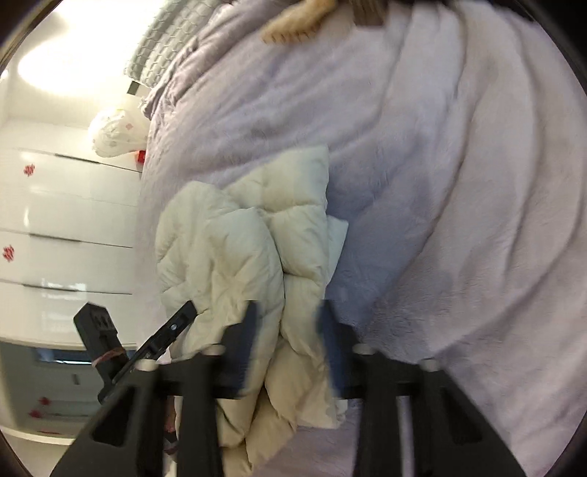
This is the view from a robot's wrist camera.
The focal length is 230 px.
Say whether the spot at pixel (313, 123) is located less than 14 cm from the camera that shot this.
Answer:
No
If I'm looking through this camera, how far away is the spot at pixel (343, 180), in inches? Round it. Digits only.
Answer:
7
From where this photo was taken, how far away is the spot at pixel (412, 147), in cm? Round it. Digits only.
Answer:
13
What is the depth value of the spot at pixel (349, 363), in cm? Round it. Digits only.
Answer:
7
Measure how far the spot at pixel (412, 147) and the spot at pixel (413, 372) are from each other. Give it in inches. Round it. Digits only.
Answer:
5
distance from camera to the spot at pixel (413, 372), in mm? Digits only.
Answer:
63
